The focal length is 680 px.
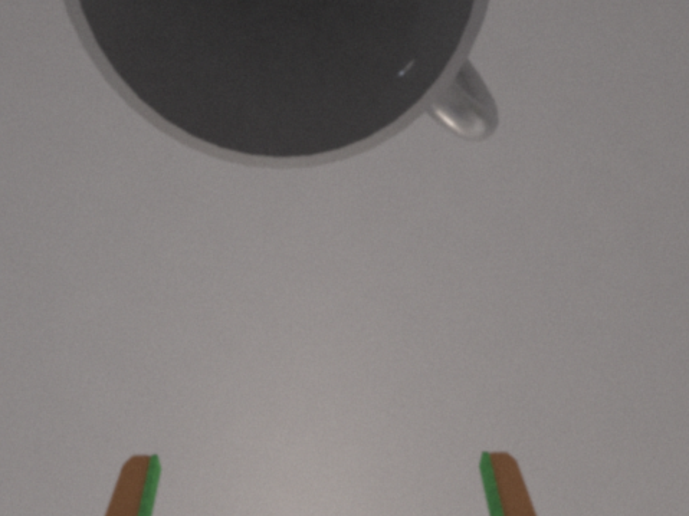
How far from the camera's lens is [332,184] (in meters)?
0.29

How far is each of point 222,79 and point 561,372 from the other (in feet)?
0.86

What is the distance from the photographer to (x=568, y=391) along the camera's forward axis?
375mm

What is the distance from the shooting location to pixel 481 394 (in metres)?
0.37

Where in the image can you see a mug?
(282, 10)

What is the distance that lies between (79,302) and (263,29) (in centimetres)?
17.0

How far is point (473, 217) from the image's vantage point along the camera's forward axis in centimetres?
30.1

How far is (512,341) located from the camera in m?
0.35

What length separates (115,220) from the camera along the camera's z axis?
0.29 meters

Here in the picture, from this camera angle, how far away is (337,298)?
0.33 m

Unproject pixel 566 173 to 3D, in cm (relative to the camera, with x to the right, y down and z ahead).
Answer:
(9.3, -3.6, 29.0)

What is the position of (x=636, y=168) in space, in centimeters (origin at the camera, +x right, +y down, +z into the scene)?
(12.3, -3.7, 29.1)

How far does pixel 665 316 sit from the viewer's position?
344 millimetres
